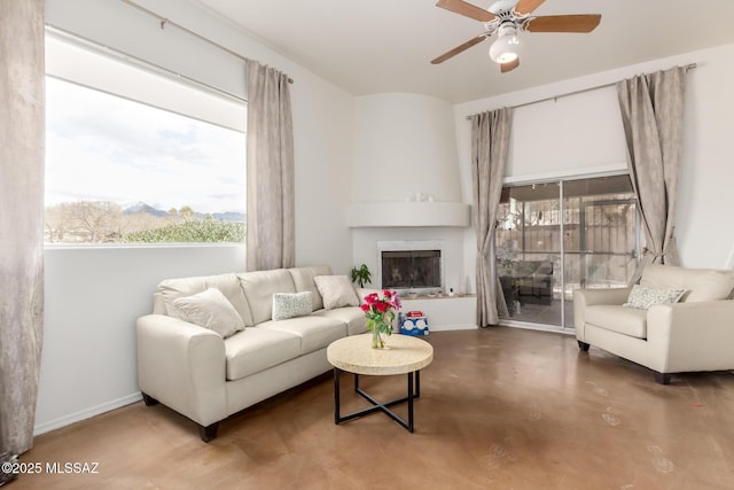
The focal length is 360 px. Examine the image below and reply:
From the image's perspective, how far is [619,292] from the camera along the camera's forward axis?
3.73 metres

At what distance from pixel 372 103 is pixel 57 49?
331 centimetres

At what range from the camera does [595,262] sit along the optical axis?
435cm

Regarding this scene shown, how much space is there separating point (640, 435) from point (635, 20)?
338cm

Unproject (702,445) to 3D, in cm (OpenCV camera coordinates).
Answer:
(190, 114, 202)

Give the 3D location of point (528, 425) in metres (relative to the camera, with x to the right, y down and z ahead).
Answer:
(1.01, 1.13, 2.23)

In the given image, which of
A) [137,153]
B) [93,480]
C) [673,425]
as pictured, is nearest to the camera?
[93,480]

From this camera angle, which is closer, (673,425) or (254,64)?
(673,425)

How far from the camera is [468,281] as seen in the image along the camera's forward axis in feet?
16.8

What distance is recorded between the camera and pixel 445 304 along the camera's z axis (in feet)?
15.4

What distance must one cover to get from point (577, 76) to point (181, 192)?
4607mm

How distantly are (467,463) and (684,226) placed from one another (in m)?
3.64

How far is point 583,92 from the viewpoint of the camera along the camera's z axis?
14.1 feet

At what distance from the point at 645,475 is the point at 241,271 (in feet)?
10.5

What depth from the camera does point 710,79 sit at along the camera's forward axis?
3650 mm

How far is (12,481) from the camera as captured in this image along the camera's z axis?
1765mm

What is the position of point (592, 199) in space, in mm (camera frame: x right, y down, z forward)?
(2741, -558, 4336)

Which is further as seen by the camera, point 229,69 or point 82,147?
point 229,69

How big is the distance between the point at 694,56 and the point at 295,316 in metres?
4.82

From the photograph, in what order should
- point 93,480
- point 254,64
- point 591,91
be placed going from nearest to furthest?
point 93,480 < point 254,64 < point 591,91

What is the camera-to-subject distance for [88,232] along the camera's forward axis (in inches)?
98.0

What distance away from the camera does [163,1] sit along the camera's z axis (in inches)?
108

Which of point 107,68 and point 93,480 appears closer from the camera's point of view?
point 93,480
